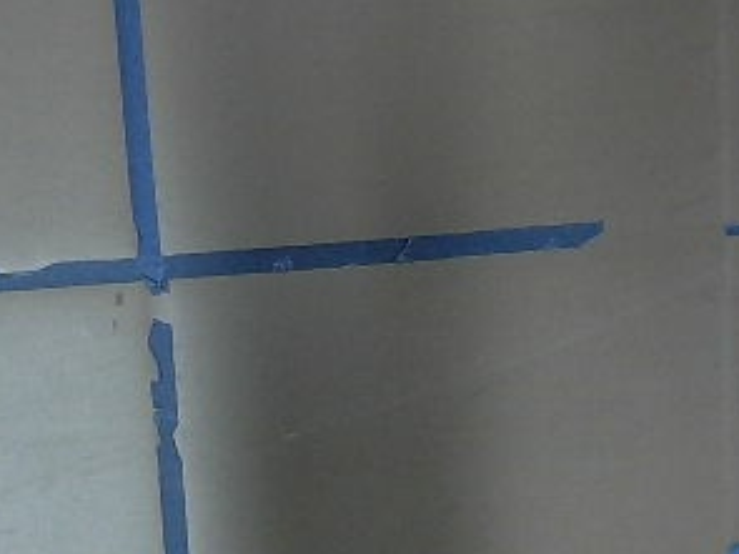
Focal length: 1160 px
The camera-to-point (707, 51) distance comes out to 49.2 cm.
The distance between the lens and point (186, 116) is 46.6 cm.
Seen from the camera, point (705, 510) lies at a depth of 51.0 cm.
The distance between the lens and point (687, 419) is 50.5 cm.
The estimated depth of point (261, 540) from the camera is 48.5 cm.
